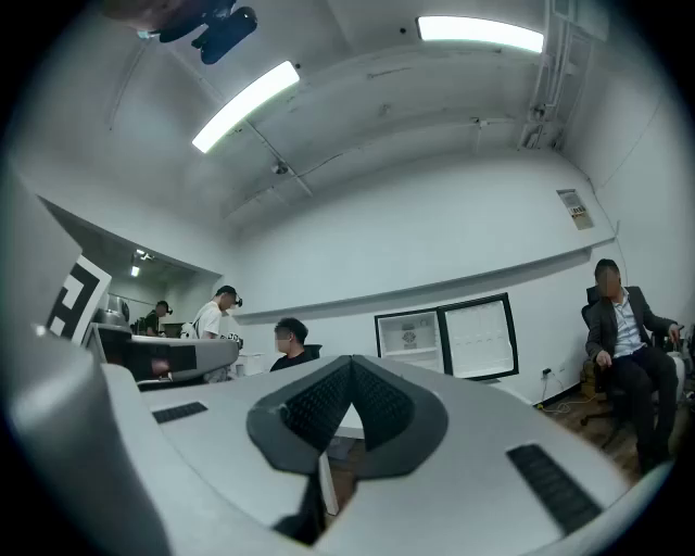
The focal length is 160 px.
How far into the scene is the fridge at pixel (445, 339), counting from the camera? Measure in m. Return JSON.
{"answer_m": 0.82}
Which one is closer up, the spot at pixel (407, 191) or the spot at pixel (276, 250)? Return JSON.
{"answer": "spot at pixel (407, 191)"}
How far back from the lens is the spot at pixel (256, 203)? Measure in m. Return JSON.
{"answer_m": 2.25}
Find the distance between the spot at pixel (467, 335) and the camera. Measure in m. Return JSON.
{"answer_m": 0.77}
